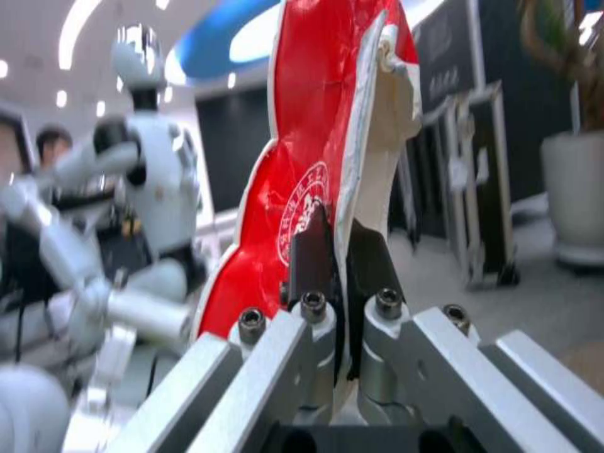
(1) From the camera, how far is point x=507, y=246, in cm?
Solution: 137.8 centimeters.
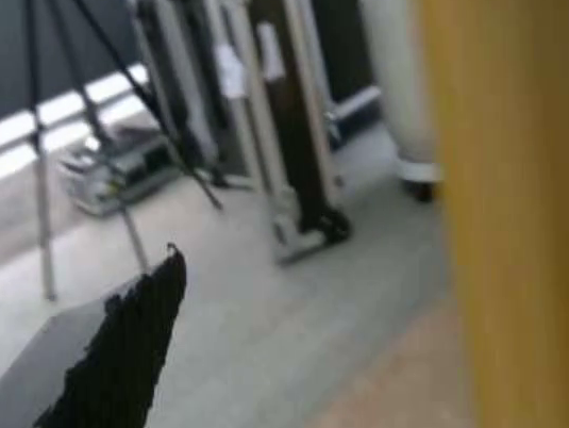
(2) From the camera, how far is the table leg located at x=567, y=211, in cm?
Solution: 35.9 centimeters.
